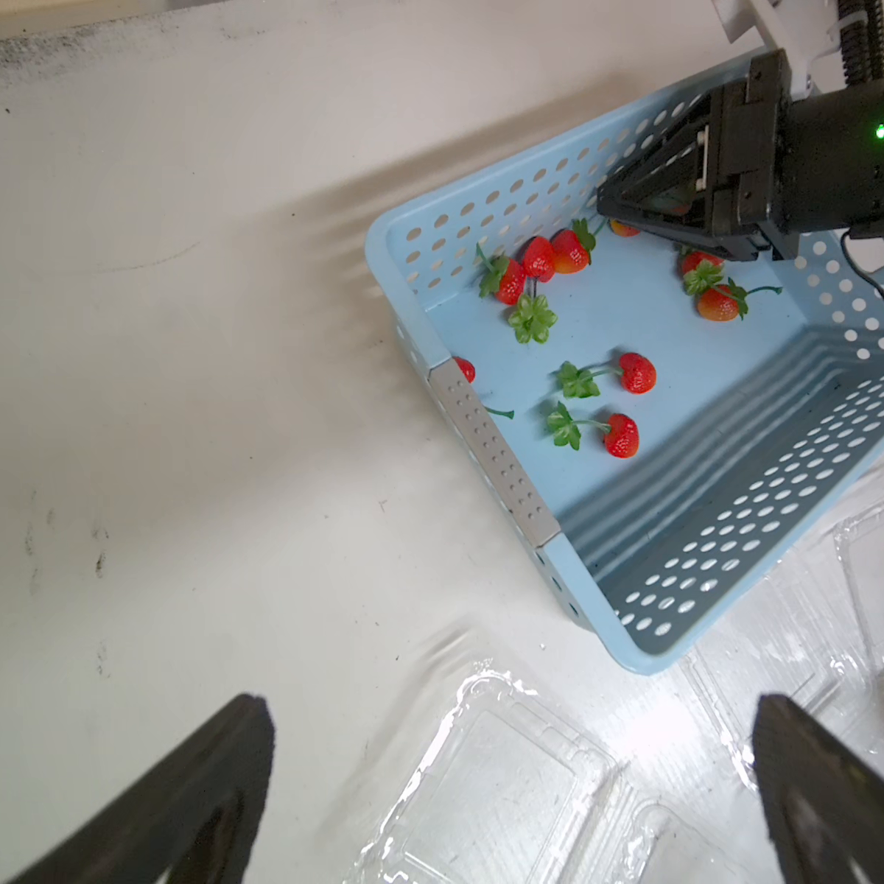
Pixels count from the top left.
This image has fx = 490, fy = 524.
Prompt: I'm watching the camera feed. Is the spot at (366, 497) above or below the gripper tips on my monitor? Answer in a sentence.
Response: The spot at (366, 497) appears above the gripper tips in the 2D image.

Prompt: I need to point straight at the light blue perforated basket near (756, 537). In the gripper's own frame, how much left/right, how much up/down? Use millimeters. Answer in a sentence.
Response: To line the gripper up with the light blue perforated basket near (756, 537) in its own frame, it should move 116 mm right and 58 mm down.

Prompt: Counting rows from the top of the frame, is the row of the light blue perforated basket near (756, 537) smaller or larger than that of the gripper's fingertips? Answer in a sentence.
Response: The row number is smaller for the light blue perforated basket near (756, 537).

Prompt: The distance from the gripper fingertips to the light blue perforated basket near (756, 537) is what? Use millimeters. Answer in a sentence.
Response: The gap between the jaw tips and the light blue perforated basket near (756, 537) is about 183 mm.

